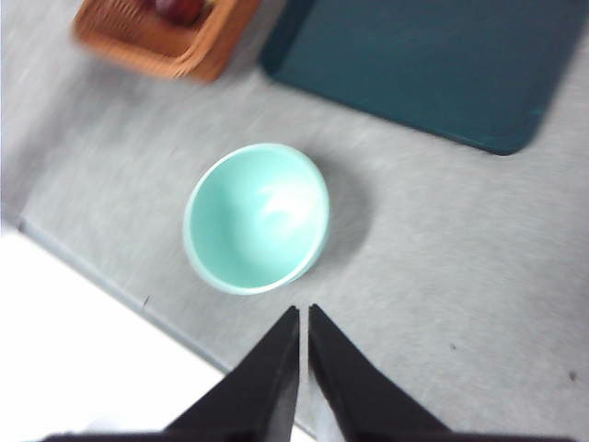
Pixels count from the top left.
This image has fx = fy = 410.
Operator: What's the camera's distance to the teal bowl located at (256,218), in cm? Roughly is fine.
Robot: 38
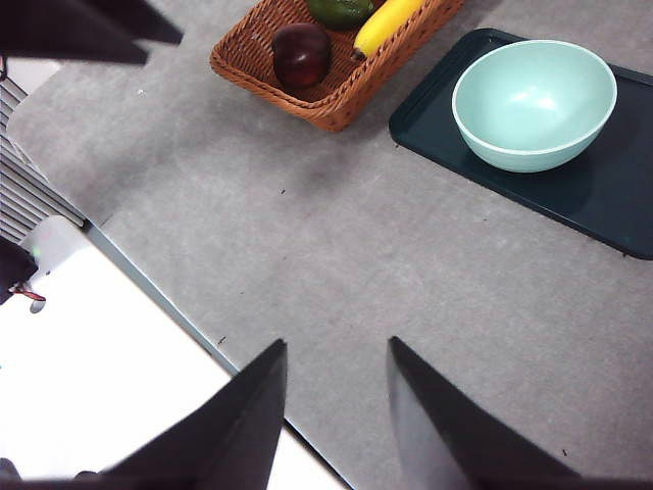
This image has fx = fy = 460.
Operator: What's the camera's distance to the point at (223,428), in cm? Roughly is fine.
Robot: 8
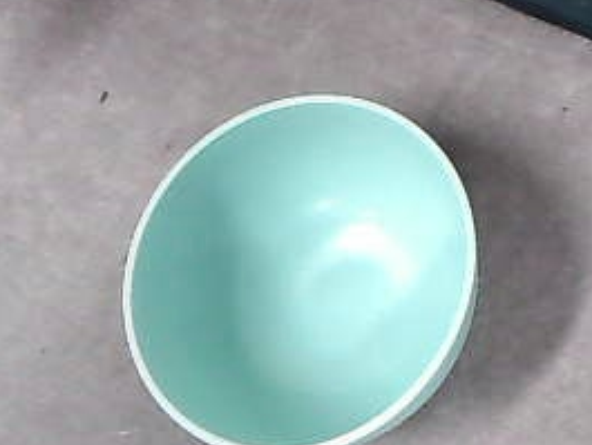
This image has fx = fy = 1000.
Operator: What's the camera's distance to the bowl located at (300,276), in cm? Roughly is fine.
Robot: 37
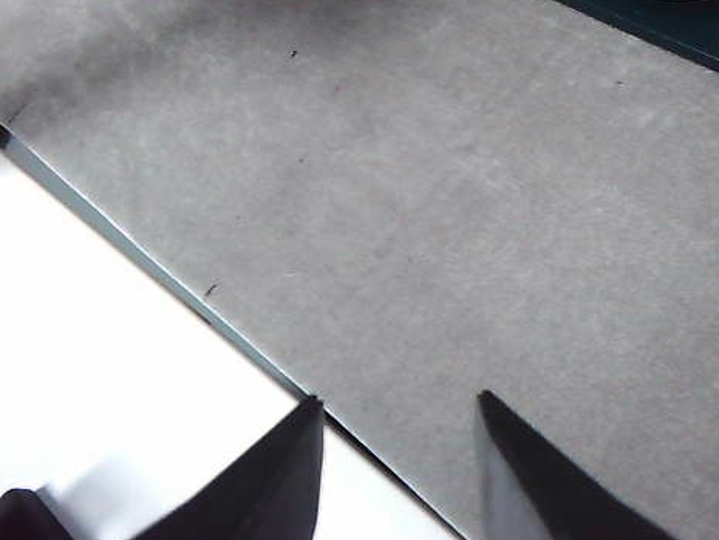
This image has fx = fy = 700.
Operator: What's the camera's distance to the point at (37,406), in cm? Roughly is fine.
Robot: 41
